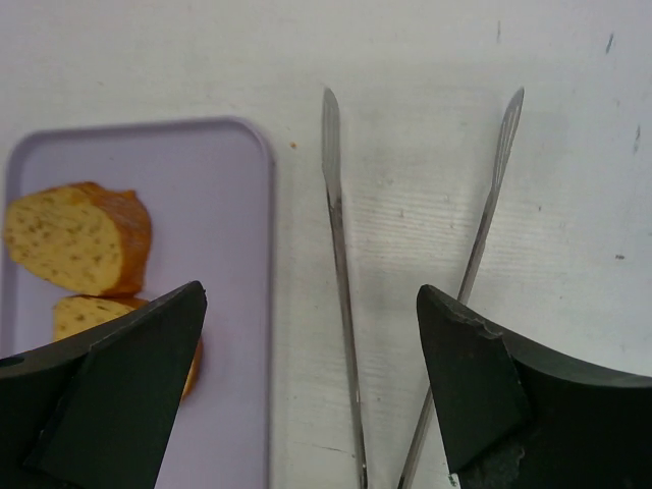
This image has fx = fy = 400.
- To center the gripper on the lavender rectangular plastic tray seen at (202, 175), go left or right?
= left
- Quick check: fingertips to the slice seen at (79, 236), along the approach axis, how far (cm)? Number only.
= 10.1
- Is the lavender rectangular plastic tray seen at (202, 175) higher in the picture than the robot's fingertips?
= yes
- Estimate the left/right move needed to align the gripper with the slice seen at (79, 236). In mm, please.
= left: 168
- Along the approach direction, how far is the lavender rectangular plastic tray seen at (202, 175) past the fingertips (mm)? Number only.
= 140
